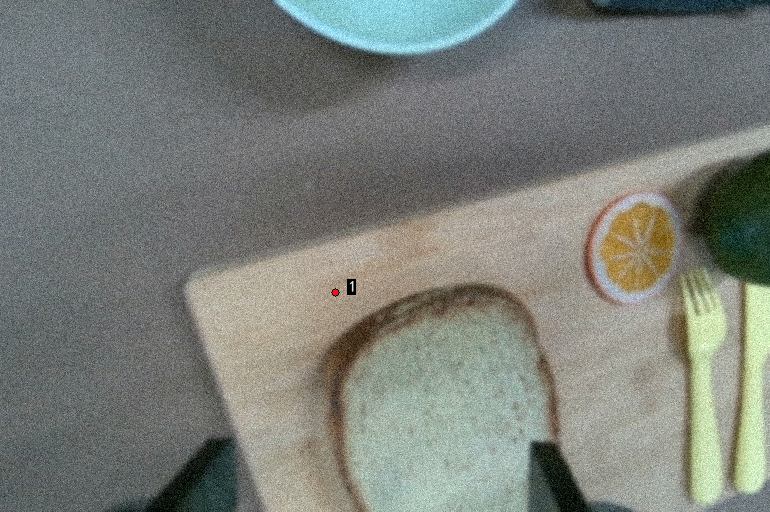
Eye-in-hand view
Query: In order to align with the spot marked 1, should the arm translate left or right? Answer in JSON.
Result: {"result": "left"}
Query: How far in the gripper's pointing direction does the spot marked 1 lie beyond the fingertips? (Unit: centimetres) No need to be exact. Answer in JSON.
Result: {"result_cm": 7}
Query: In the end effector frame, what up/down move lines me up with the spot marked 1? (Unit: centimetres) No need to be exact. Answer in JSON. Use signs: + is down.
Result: {"down_cm": -4}
